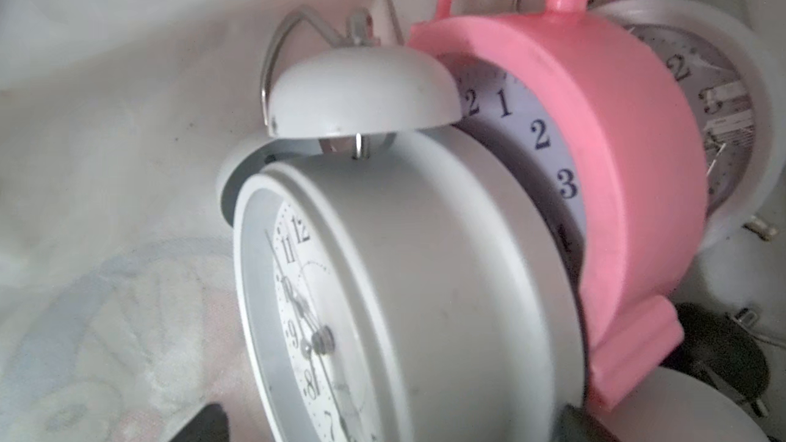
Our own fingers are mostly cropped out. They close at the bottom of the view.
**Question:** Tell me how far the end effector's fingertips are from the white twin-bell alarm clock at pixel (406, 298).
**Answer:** 0.033 m.

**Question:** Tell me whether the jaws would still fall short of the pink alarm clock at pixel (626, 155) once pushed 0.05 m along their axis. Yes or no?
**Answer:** No.

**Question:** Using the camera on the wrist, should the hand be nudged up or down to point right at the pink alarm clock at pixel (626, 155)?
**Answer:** Up.

